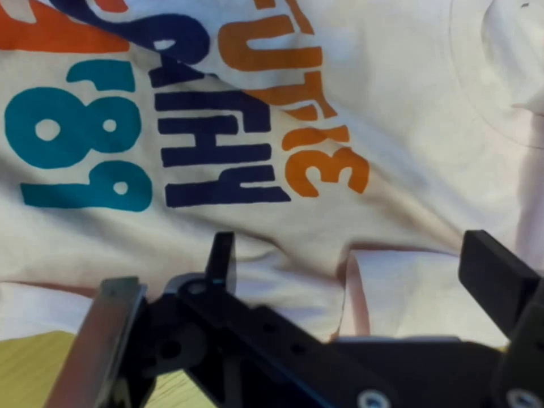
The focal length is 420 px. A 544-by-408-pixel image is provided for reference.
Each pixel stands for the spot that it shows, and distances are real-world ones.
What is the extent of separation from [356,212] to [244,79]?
0.08 meters

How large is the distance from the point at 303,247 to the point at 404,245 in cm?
5.3

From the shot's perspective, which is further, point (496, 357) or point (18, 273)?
point (18, 273)

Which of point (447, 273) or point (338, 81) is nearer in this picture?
point (338, 81)

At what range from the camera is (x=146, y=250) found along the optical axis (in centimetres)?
19.6

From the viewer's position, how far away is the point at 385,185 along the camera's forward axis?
204 millimetres

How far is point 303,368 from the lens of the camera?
79 mm

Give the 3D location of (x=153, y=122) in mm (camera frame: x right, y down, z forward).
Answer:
(-51, -36, 182)

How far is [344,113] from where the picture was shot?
0.19m

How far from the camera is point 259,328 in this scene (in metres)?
0.09

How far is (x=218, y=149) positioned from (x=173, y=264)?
6.0cm

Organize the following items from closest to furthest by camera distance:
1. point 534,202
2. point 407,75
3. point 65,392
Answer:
1. point 65,392
2. point 407,75
3. point 534,202

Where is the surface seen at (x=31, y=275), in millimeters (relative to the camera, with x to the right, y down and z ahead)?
(-109, 32, 190)

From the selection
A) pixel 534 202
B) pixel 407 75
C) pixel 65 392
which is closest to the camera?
pixel 65 392

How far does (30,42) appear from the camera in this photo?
0.540 feet

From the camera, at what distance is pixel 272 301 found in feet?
0.68

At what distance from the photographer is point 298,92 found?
0.18 meters

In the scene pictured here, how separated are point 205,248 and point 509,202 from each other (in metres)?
0.15

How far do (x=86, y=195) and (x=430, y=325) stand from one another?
0.600 feet

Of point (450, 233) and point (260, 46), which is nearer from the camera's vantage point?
point (260, 46)

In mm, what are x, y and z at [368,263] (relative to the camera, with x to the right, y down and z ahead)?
(48, 30, 207)

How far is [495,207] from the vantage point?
210 millimetres

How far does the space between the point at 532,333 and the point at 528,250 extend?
0.475 ft
